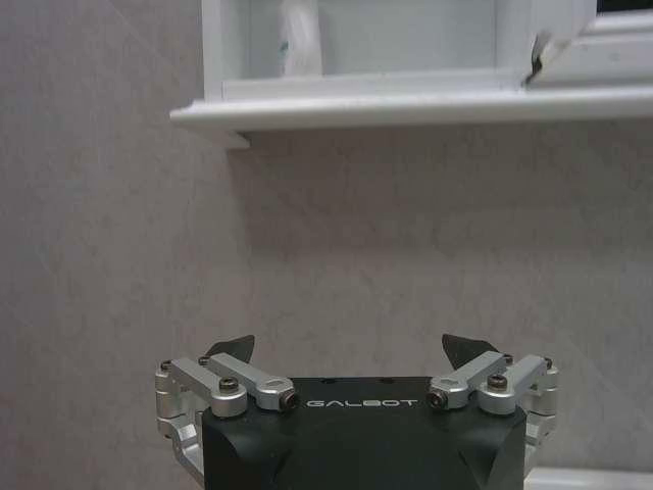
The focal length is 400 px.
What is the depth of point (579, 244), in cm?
42.5
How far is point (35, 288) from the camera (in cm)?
50.5
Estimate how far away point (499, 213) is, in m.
0.432
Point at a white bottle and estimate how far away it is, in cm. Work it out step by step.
Pixel: (300, 17)
Opposite edges: (282, 38), (319, 38)
Size in pixels = 319 - 282 = 37 px
Real size: about 3.5 cm
Distance from the camera = focal length * real size / size in pixels = 400 * 3.5 / 37 = 37.8 cm
